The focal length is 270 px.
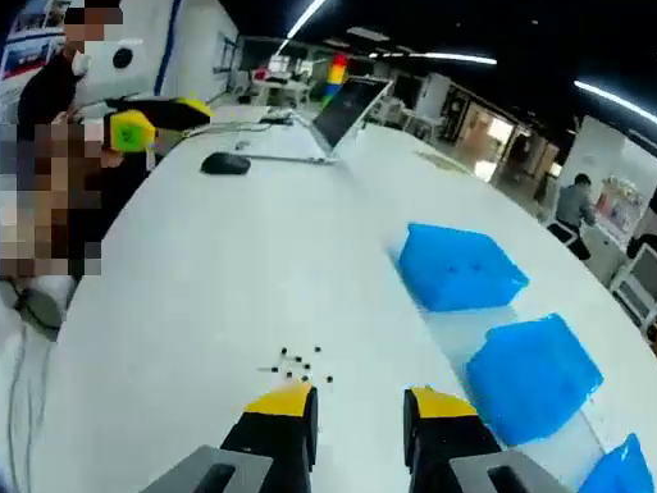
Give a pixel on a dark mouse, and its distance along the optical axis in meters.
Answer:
(224, 164), 0.485 meters

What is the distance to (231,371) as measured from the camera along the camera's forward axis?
0.634ft

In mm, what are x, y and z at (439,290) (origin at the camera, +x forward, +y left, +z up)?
(281, -124, -48)

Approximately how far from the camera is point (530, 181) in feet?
12.547

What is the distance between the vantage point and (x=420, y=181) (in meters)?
0.723

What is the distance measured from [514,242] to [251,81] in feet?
19.421

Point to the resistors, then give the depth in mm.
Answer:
[306, 366], 212 mm

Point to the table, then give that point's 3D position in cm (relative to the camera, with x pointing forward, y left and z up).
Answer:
[200,273], at (27.6, 14.3, -2.8)

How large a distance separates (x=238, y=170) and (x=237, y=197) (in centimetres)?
9.9

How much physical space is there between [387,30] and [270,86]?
250.9 centimetres

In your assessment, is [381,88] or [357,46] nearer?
[381,88]

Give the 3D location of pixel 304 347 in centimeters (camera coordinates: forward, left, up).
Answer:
(22.8, 2.3, -8.9)

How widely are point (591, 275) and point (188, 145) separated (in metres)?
1.223

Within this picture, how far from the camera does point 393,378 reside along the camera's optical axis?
0.216m

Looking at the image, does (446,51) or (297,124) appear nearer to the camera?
(297,124)

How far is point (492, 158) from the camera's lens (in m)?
4.182

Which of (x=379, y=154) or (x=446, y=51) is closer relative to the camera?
(x=379, y=154)

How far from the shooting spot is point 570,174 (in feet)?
10.277

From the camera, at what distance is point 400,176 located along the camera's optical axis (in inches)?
28.37

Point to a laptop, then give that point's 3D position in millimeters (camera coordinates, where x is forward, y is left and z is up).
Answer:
(334, 117), at (719, -11, 373)

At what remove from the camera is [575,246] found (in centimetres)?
167.7
